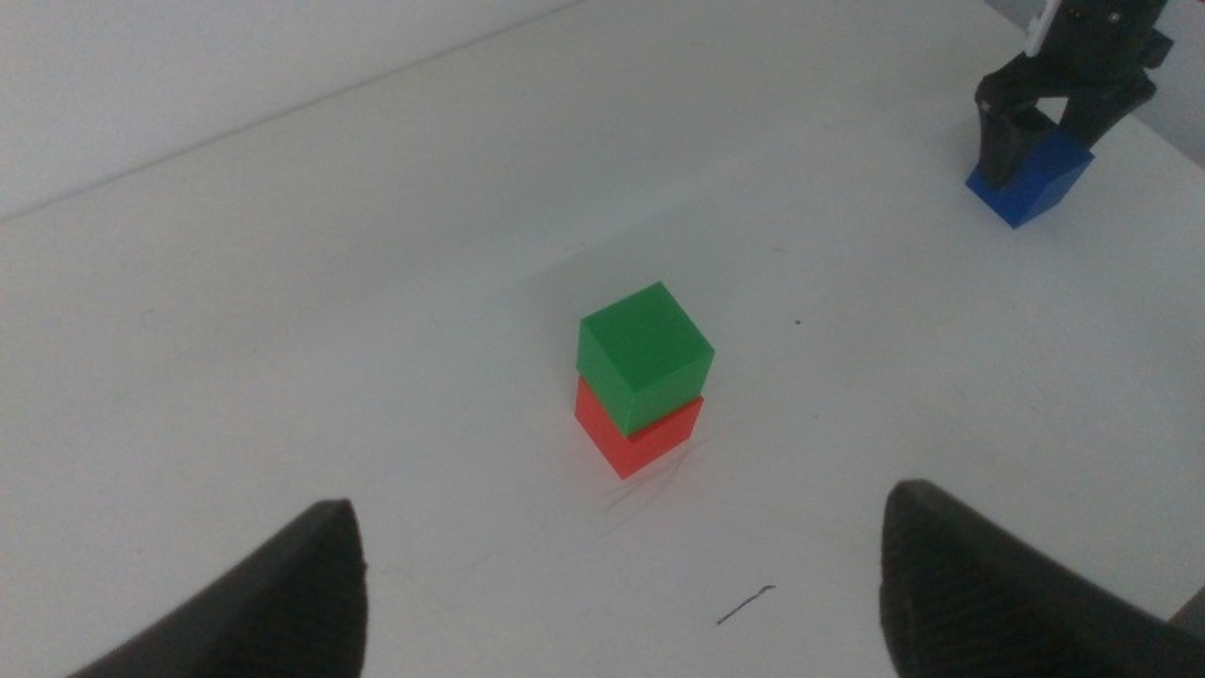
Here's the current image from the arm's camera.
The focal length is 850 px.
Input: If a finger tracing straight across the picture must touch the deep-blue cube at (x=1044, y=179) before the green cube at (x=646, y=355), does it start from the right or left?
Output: right
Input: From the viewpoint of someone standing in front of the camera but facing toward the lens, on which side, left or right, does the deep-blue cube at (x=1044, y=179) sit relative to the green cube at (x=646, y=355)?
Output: left
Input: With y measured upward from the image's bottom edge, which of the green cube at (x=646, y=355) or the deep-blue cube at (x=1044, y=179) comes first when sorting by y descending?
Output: the deep-blue cube
